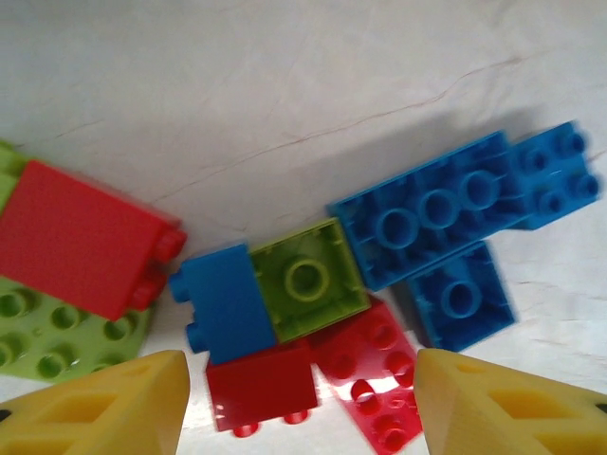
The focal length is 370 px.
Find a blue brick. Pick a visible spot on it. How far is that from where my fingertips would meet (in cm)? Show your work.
Where the fingertips would meet: at (301, 369), depth ~ 9.3 cm
Blue brick: at (230, 327), depth ~ 10.6 cm
Ahead = object depth - fingertip depth = 10.6 - 9.3 = 1.3 cm
Right of the fingertips ~ -2.0 cm
Down from the fingertips ~ -0.7 cm
Distance = sqrt(ahead**2 + right**2 + down**2) = sqrt(1.3**2 + (-2.0)**2 + (-0.7)**2) = 2.5 cm
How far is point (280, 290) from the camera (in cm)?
12.0
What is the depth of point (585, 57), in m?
0.155
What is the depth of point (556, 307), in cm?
15.7
